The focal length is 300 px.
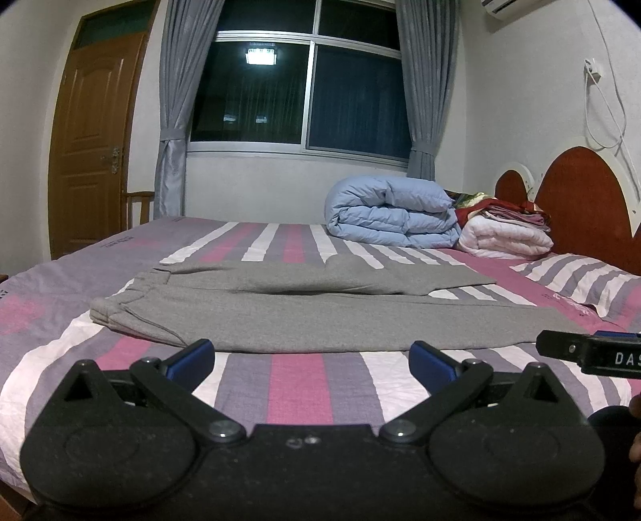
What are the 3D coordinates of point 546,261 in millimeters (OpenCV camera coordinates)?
(835, -41, 836)

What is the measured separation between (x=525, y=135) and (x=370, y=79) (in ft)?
3.790

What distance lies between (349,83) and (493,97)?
1.038 meters

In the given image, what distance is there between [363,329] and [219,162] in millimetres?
1762

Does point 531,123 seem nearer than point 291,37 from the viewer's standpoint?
Yes

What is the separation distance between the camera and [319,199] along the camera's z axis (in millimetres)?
1964

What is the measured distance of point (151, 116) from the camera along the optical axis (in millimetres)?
1615

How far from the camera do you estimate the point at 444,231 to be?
1.148 meters

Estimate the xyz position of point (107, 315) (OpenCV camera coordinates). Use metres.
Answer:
(-0.282, 0.058, 0.337)

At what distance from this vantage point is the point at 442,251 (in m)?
1.102

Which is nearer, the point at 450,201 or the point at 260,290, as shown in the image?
the point at 260,290

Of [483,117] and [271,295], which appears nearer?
[271,295]

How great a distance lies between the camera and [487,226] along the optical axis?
1061mm

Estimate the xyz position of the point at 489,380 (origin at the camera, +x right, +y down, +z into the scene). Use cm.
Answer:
(5.7, 3.5, 8.0)

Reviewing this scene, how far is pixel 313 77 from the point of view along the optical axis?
5.838ft

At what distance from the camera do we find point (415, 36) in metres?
1.605

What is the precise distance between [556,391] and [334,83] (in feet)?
7.302

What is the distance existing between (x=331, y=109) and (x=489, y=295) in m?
1.752

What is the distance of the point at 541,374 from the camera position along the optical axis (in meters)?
0.073

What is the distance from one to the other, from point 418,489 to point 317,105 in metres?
2.166

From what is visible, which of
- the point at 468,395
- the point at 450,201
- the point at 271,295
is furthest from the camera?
the point at 450,201

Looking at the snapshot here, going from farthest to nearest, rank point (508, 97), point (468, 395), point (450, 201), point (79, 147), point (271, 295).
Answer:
point (79, 147), point (508, 97), point (450, 201), point (271, 295), point (468, 395)

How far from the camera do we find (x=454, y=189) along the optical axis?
2029 mm
